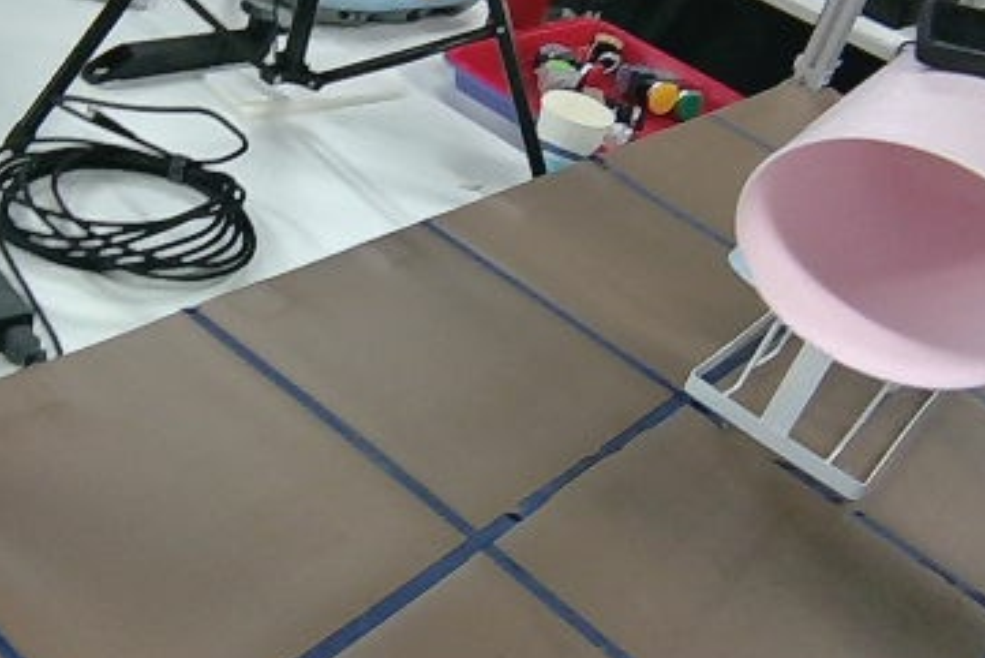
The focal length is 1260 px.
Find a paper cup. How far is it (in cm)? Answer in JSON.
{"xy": [909, 233], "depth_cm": 39.8}
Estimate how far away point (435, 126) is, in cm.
129.2
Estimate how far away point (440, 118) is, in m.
1.308
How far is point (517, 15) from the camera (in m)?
1.506
